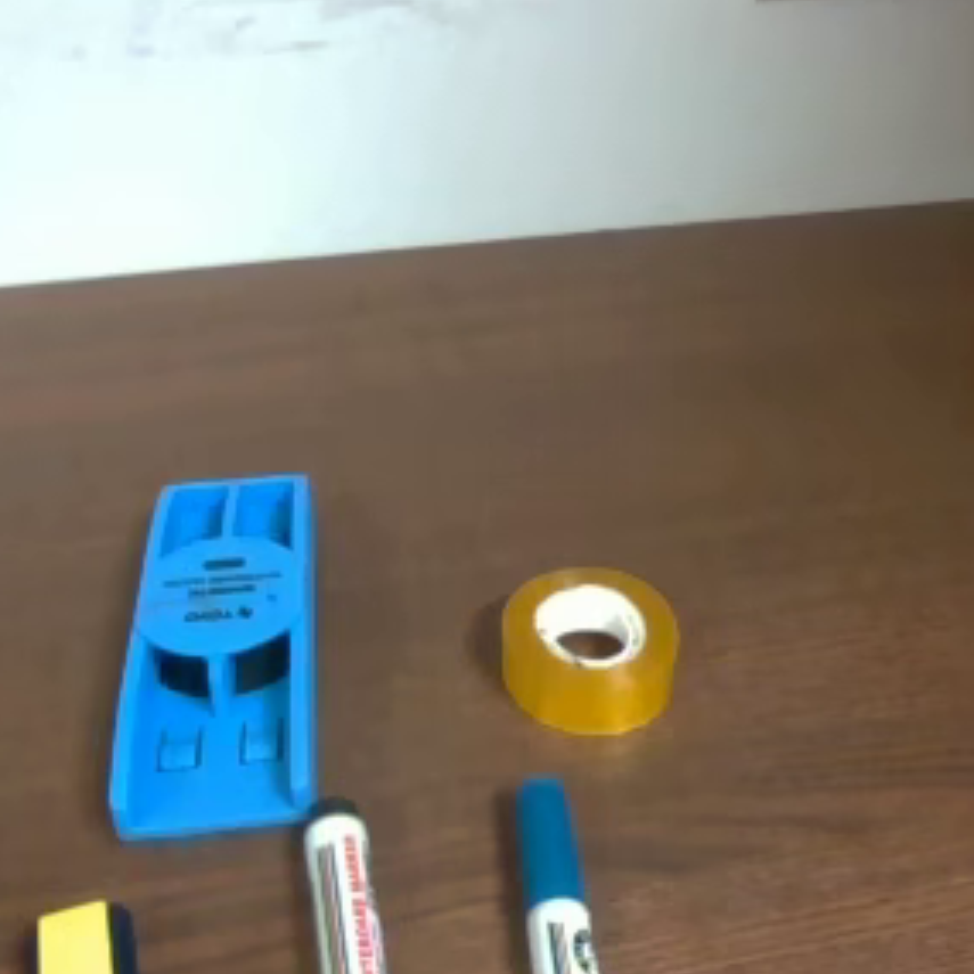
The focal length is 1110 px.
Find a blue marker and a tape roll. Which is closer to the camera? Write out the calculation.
Blue marker: pixel (558, 921), depth ~ 26.1 cm
Tape roll: pixel (589, 623), depth ~ 35.8 cm
Compare the depths: 26.1 < 35.8
Closer: blue marker
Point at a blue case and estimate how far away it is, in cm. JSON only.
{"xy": [217, 674], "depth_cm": 31.7}
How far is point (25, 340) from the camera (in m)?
0.540
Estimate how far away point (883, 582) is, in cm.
38.9
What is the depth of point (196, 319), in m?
0.559
